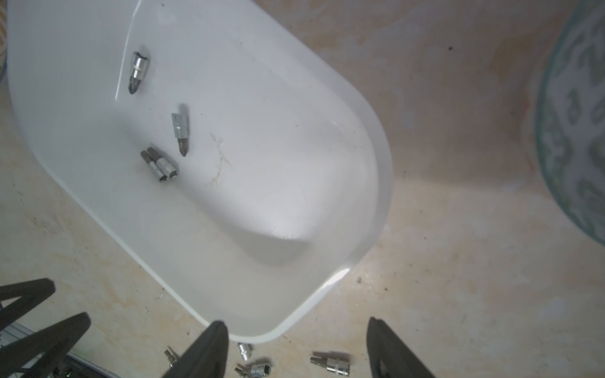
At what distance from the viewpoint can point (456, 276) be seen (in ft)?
0.49

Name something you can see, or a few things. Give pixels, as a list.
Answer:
- box (378,184)
- grey-green patterned bowl (577,131)

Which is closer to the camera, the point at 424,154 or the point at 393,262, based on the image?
the point at 424,154

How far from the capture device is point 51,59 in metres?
0.16

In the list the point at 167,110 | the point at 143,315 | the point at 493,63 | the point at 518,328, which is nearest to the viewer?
the point at 493,63

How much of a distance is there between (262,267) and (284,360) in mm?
106

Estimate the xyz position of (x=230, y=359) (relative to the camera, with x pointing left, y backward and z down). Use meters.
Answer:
(0.088, -0.249, 0.193)

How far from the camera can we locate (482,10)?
0.12 meters

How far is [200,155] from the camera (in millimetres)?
195

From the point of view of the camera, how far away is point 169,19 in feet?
0.57

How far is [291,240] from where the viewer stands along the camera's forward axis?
18.4 centimetres

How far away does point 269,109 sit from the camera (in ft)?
0.54

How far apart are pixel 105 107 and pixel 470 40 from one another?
0.28m

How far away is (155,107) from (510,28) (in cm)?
25.8

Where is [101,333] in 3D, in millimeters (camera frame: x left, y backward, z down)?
(338, -341, 225)

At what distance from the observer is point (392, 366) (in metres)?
0.07

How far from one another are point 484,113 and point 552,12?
0.151 ft

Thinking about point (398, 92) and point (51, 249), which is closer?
point (398, 92)
